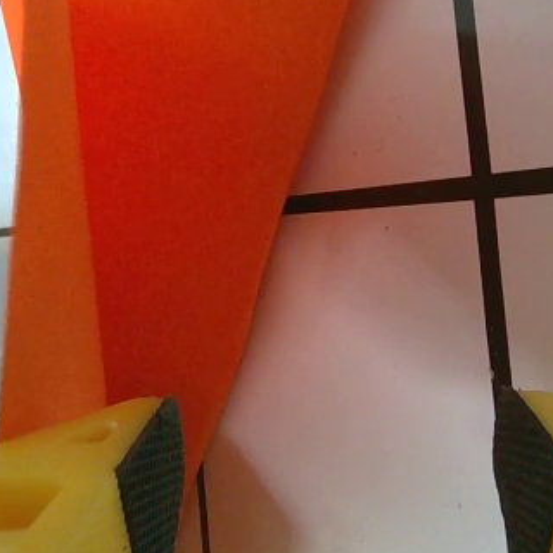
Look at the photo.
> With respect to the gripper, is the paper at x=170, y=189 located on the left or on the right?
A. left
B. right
A
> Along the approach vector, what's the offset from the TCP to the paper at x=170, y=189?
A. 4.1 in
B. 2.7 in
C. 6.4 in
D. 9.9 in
B
